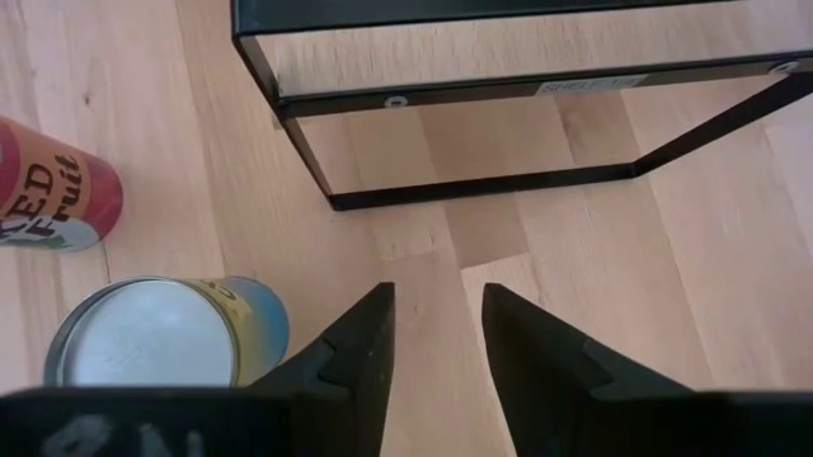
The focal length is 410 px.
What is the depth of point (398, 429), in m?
0.245
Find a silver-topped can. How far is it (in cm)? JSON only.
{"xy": [165, 333], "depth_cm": 15.2}
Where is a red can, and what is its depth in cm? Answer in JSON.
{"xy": [57, 191], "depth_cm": 20.1}
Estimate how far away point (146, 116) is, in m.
0.262
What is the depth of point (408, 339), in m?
0.253
